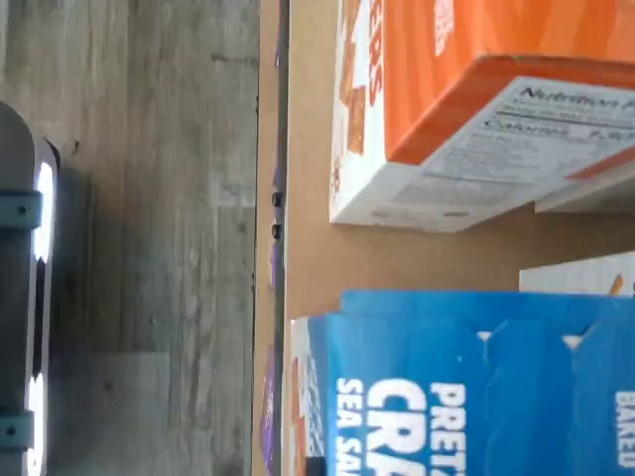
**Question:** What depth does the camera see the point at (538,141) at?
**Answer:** Approx. 16.7 centimetres.

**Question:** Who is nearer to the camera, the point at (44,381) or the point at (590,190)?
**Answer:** The point at (590,190).

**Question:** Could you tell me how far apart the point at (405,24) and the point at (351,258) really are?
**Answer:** Approx. 16.5 centimetres.

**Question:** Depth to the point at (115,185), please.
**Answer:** Approx. 100.7 centimetres.

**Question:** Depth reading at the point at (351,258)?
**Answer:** Approx. 32.4 centimetres.

